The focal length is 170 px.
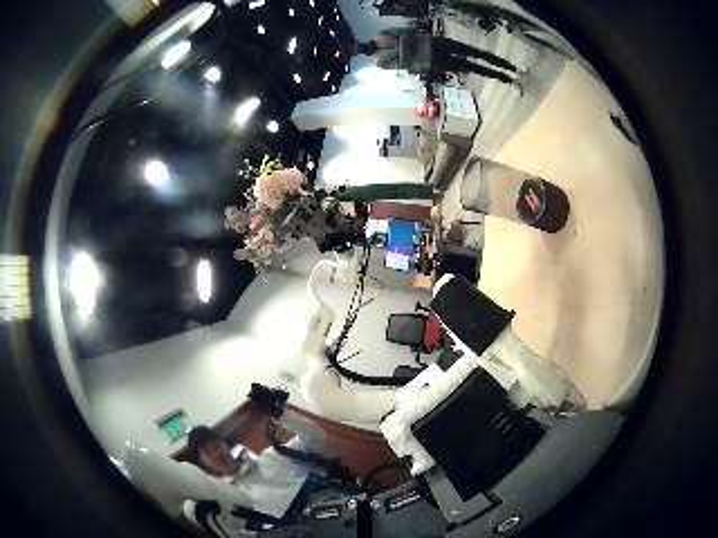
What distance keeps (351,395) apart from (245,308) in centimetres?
281.8

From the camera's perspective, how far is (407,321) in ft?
7.179

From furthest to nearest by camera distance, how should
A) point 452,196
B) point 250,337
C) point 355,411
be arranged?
point 452,196 → point 250,337 → point 355,411

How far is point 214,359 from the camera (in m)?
1.496

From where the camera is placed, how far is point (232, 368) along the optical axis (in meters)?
1.485

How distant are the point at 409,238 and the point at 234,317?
9.456 ft

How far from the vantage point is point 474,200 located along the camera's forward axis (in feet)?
0.901

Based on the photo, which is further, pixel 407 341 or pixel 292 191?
pixel 407 341

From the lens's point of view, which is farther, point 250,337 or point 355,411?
point 250,337

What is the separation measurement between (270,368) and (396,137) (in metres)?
5.083

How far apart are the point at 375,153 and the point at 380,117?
1337 mm

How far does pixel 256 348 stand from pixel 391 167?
191.59 inches

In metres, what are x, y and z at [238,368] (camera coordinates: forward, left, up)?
(1.523, 1.337, -1.204)

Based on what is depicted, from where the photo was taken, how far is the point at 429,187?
0.305 metres

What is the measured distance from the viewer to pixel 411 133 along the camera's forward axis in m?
3.224

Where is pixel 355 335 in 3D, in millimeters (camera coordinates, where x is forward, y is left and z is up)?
(2254, -19, -974)

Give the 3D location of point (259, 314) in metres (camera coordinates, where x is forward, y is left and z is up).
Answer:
(2.381, 1.486, -0.780)

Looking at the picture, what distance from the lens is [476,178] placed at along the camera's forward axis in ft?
0.844

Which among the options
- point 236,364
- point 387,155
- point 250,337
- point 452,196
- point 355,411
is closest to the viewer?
point 355,411

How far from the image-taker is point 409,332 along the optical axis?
2.091 metres

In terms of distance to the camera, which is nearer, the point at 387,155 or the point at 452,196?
the point at 452,196

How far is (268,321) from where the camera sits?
7.520 ft

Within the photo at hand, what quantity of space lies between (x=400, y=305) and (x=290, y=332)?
5.609 ft
